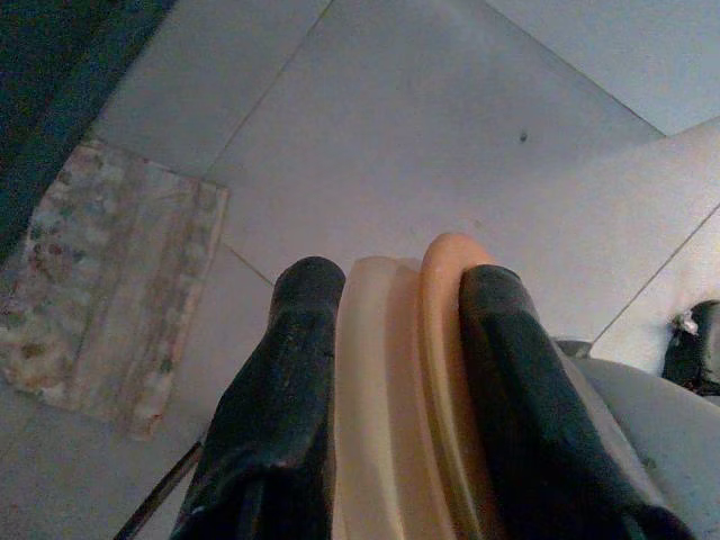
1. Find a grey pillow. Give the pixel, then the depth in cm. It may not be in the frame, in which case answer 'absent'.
absent
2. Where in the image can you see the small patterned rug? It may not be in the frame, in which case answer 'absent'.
<102, 271>
